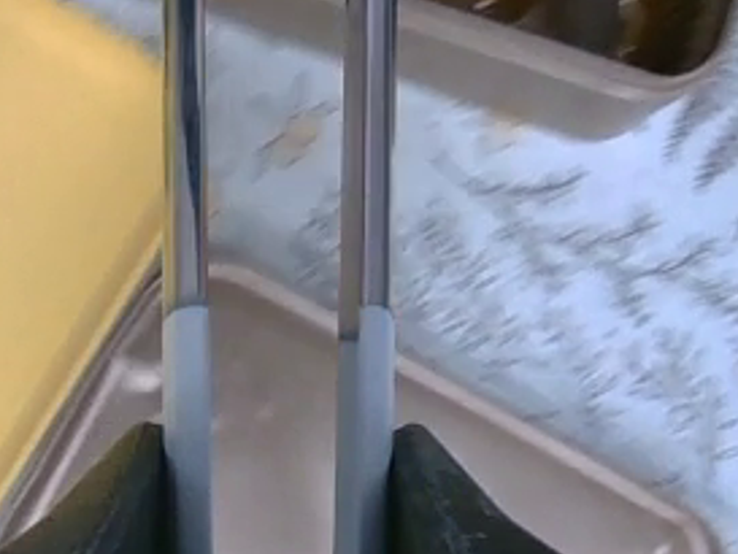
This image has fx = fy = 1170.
[request] What's the depth of point (458, 22) in this frame? I need it in mm. Use a full sentence.
[reply] The depth of point (458, 22) is 292 millimeters.
[request] Camera distance of point (677, 358)? I need it in mm. Use a full sentence.
[reply] From the viewpoint of this photo, point (677, 358) is 350 millimeters away.
[request] How far is point (458, 22) located from point (563, 298)? I need it in mm. Use a full sentence.
[reply] Going straight from point (458, 22) to point (563, 298) covers 95 millimeters.
[request] Of the two, point (68, 512) and point (628, 171), which one is farther back? Use a full sentence.
[reply] In this photo, of point (68, 512) and point (628, 171), the more distant one is point (628, 171).
[request] If I'm looking through this camera, how far away is point (563, 298)? I need it in mm. Use a full sentence.
[reply] The camera sees point (563, 298) at a depth of 348 millimeters.
[request] Camera distance of point (466, 58)? I need it in mm. Use a full sentence.
[reply] From the look of it, point (466, 58) is 309 millimeters from the camera.
[request] Estimate how far from the lens point (231, 95) is. I need it in mm. Use a full sentence.
[reply] The camera sees point (231, 95) at a depth of 341 millimeters.
[request] Estimate the distance that separates point (466, 58) and point (628, 171). I need it in mm. Use a full sentence.
[reply] A string stretched from point (466, 58) to point (628, 171) would measure 73 millimeters.
